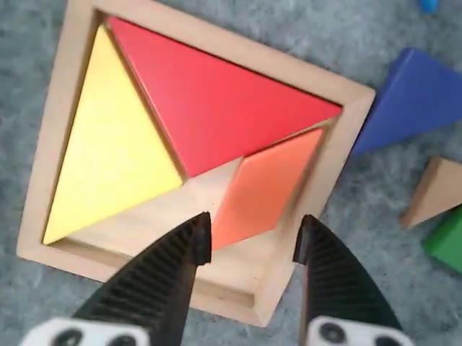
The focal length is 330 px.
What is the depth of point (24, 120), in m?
0.140
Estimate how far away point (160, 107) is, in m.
0.130
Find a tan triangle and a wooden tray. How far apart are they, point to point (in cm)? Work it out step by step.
Tan triangle: at (438, 191), depth ≈ 14.3 cm
Wooden tray: at (241, 287), depth ≈ 15.9 cm
Difference in the image plane ≈ 9.8 cm
Depth difference = 15.9 - 14.3 = 1.6 cm
Total distance = √(difference in the image plane² + depth difference²) = √(9.8² + 1.6²) = 9.9 cm
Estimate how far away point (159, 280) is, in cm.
9.0
